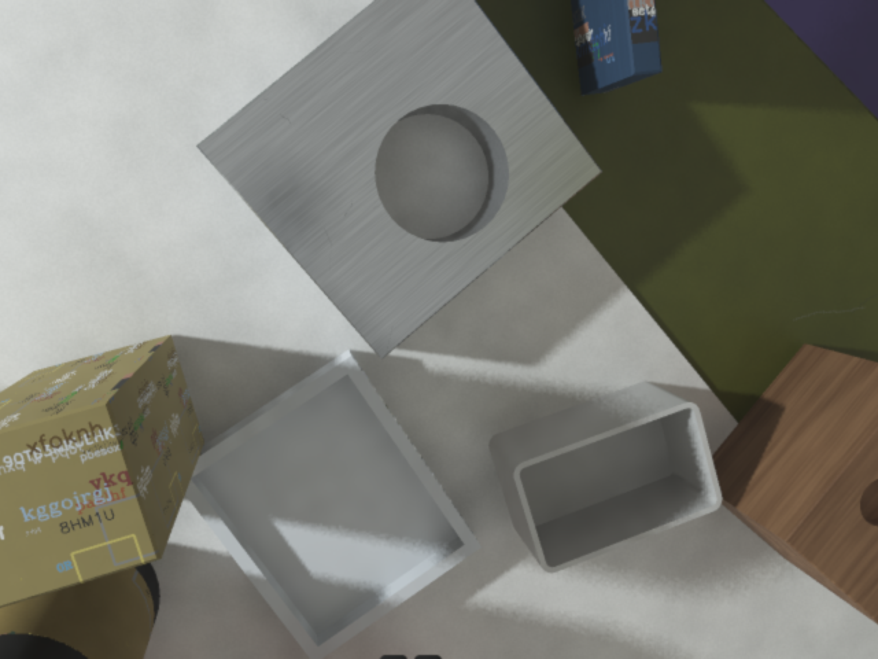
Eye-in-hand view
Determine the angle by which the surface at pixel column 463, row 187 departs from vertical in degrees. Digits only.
90
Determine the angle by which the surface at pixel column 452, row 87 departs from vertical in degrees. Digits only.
90
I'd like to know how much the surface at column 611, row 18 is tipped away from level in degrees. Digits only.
90
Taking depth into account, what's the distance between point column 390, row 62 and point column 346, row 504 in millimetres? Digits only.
155
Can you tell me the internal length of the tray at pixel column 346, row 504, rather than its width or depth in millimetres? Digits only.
77
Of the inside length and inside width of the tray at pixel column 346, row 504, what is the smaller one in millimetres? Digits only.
64
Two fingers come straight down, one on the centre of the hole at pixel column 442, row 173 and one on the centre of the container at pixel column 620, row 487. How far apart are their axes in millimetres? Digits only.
122
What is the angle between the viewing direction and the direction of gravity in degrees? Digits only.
12
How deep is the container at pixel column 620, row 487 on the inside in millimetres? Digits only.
36
